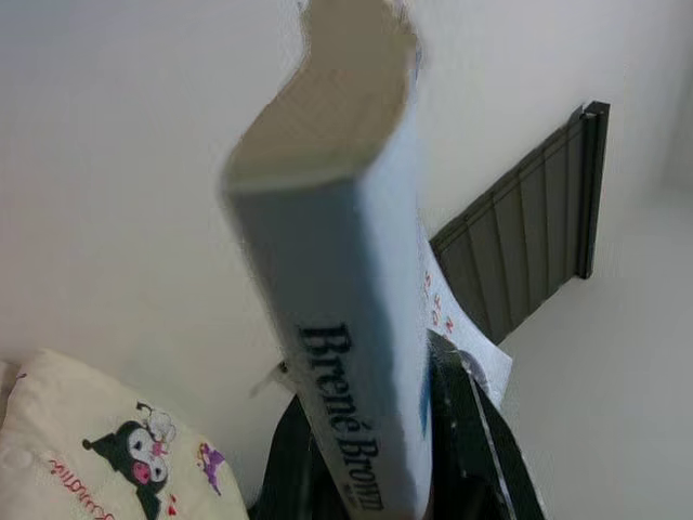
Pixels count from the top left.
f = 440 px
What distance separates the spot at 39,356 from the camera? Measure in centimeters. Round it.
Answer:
80 centimeters.
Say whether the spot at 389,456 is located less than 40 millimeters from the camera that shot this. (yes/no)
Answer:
No.
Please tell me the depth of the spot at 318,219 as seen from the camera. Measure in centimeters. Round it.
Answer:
6 centimeters.
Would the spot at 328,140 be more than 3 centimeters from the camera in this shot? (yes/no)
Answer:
Yes.
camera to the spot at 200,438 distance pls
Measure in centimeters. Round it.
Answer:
112 centimeters.
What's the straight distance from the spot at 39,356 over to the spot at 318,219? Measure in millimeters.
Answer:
947 millimeters.
